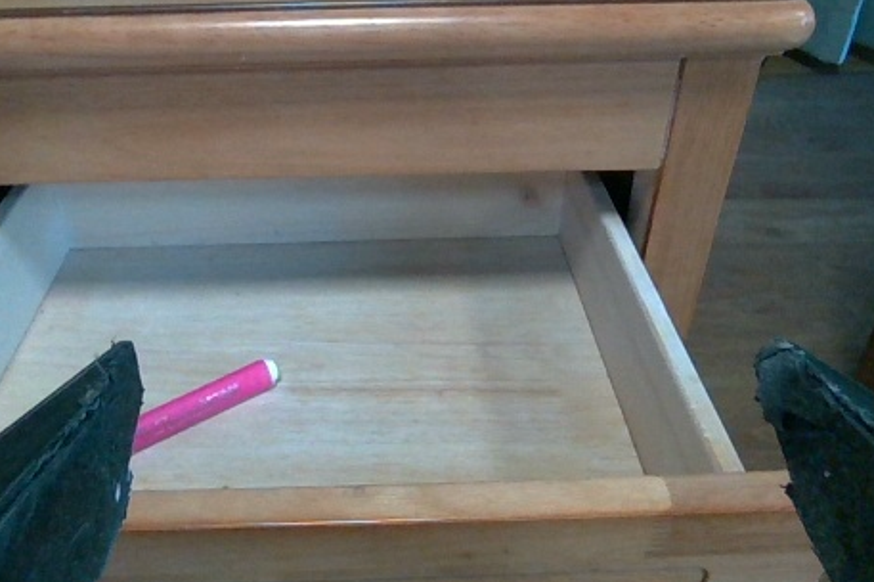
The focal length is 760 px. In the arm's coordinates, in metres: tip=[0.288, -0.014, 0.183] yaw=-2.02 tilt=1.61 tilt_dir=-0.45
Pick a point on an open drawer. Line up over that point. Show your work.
Open drawer: pixel (341, 504)
Going straight down, the gripper lands: below the picture
Error right in the picture ≈ -0.023 m
Error up in the picture ≈ 0.081 m
Picture right, in the arm's axes = (cos(yaw), sin(yaw)) = (cos(-2.02), sin(-2.02)) = (-0.434, -0.901)
Picture up, in the arm's axes = (-sin(yaw), cos(yaw)) = (0.901, -0.434)
Move = error right * picture right + error up * picture up = -0.023 * (-0.434, -0.901) + 0.081 * (0.901, -0.434) = (0.083, -0.014) m
New position = tip + move = (0.288, -0.014) + (0.083, -0.014) = (0.371, -0.028) m
Length of the move = sqrt(0.083^2 + (-0.014)^2) = 0.084 m
Lined up to begin with (within 0.02 m)? 0.084 >= 0.02, so no
